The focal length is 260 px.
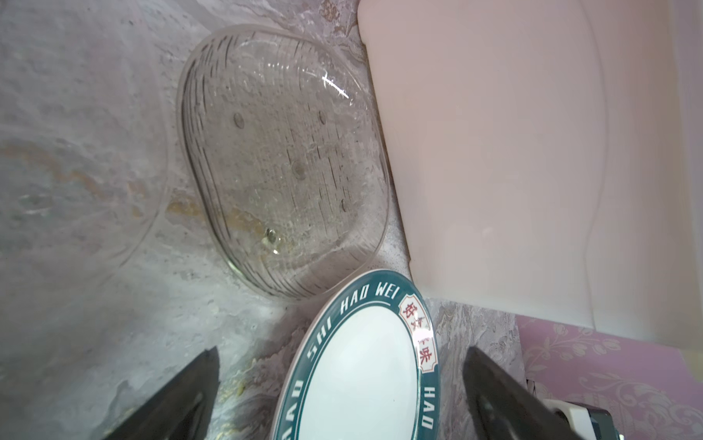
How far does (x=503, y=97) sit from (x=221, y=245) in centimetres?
19.0

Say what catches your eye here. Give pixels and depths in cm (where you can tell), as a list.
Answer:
- lettered plate (358, 371): 19.2 cm
- fainter clear plate (73, 146)
- ribbed glass plate (286, 166)

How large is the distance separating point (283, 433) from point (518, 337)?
59.8 centimetres

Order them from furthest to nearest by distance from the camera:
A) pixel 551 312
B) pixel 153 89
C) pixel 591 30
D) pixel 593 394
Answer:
1. pixel 593 394
2. pixel 551 312
3. pixel 591 30
4. pixel 153 89

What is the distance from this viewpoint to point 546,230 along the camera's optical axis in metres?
0.174

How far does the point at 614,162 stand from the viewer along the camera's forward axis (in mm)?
144

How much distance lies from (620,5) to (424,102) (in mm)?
107

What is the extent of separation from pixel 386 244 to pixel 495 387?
0.544 feet

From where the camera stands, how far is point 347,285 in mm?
172

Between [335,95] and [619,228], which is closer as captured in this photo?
[619,228]

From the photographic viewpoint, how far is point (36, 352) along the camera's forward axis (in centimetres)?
8.5

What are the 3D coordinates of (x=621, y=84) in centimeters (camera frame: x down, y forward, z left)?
(-6.3, 13.4, -13.5)

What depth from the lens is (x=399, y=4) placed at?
0.202 meters

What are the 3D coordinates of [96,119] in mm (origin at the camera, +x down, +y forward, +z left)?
(-38, 99, 102)

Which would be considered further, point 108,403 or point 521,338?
point 521,338

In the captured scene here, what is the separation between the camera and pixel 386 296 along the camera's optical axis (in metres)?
0.216

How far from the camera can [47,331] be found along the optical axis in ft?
0.285

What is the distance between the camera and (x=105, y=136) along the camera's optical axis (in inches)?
3.98
